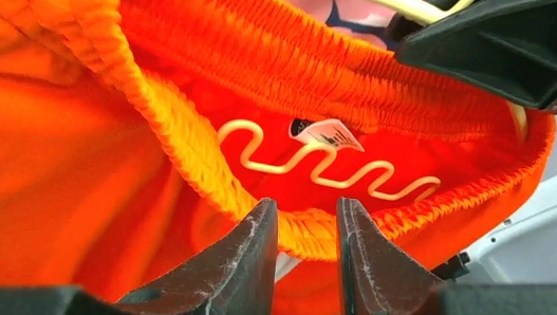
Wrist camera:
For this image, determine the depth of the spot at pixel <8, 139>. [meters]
0.175 m.
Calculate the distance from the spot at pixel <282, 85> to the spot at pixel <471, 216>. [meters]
0.151 m.
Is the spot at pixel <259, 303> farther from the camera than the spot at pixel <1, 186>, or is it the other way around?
The spot at pixel <1, 186>.
